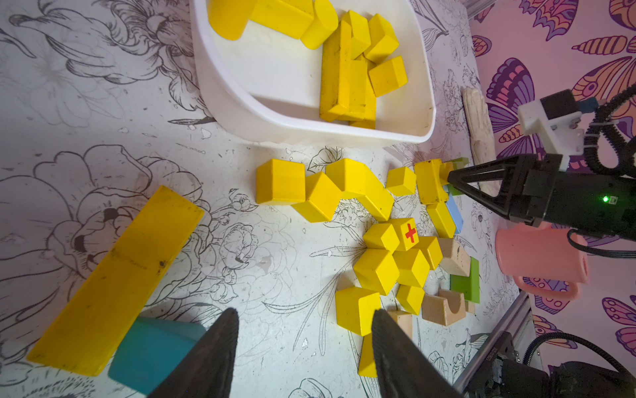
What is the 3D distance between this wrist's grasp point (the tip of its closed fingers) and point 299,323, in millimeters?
109

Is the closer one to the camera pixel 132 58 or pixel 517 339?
pixel 132 58

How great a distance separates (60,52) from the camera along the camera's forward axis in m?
0.13

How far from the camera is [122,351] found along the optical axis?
12.1cm

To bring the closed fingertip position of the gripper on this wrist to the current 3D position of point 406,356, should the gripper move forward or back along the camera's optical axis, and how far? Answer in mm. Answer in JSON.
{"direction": "back", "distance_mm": 28}

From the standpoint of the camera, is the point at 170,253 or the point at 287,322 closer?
the point at 170,253

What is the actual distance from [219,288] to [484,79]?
79.1 cm

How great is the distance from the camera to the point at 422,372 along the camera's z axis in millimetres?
61

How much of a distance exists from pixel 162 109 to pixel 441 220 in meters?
0.36

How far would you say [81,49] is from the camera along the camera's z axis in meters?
0.13

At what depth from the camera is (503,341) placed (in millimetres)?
413

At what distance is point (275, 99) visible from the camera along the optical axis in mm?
203

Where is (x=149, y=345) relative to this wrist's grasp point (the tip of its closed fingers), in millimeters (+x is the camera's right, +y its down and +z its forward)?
(-87, 27, 27)

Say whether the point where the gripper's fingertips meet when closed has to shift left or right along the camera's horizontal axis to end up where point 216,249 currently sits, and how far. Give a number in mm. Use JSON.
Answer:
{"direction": "left", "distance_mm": 65}

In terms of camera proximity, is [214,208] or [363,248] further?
[363,248]

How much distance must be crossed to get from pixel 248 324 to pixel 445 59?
22.26 inches

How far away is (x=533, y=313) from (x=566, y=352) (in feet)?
0.30

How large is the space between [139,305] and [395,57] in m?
0.30

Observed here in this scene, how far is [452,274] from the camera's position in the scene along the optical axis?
0.35 m

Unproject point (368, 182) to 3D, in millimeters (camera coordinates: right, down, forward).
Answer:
(67, -13, 242)

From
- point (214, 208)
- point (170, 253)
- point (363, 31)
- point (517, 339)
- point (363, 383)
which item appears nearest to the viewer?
point (170, 253)

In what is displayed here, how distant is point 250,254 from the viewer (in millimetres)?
175

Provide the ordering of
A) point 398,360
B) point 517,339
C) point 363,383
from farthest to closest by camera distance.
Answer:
point 517,339, point 363,383, point 398,360

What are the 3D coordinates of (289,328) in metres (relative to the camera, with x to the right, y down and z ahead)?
(-0.014, 0.103, 0.185)

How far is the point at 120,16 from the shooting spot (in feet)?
0.48

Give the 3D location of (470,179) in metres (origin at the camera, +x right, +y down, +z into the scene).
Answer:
(0.225, -0.021, 0.306)

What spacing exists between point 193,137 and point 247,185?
5.0cm
